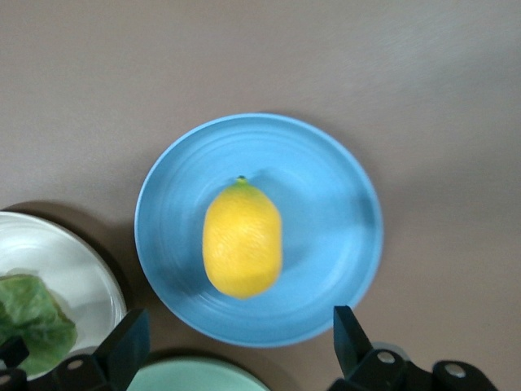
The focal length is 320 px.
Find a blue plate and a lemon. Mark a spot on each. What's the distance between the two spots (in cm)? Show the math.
Blue plate: pixel (321, 191), depth ≈ 25.4 cm
Lemon: pixel (242, 223), depth ≈ 21.1 cm
Gap in the image plane ≈ 6.4 cm
Depth gap = 25.4 − 21.1 = 4.3 cm
Distance = √(gap in the image plane² + depth gap²) = √(6.4² + 4.3²) = 7.7 cm
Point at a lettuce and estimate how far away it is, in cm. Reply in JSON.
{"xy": [31, 315], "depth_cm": 27.2}
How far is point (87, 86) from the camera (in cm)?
25.8
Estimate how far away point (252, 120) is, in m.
0.23
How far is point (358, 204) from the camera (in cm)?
24.8
